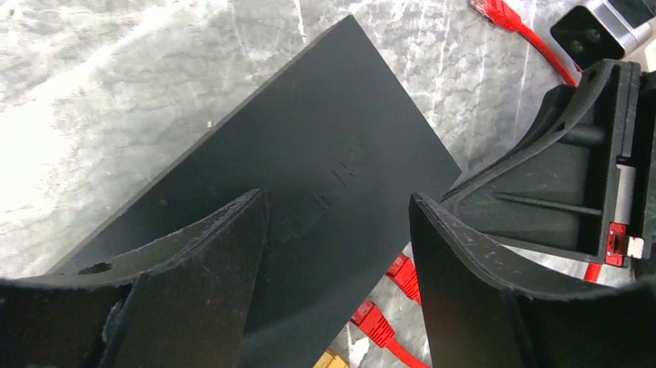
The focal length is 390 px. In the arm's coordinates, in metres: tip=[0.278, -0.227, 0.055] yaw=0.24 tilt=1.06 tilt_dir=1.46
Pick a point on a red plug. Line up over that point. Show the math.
Red plug: pixel (402, 272)
Going straight down, the gripper lands at: (316, 197)
Offset right in the image ≈ 0.062 m
Offset up in the image ≈ -0.042 m
Image right, in the arm's axes = (cos(yaw), sin(yaw)) = (cos(0.24), sin(0.24)) = (0.971, 0.238)
Image up, in the arm's axes = (-sin(yaw), cos(yaw)) = (-0.238, 0.971)
Move = offset right × image right + offset up × image up = 0.062 × (0.971, 0.238) + (-0.042) × (-0.238, 0.971) = (0.070, -0.026) m
New position = tip + move = (0.278, -0.227) + (0.070, -0.026) = (0.348, -0.253) m
Distance to move = √(0.070² + (-0.026)²) = 0.075 m
Lined up to begin with (within 0.02 m)? 0.075 ≥ 0.02, so no
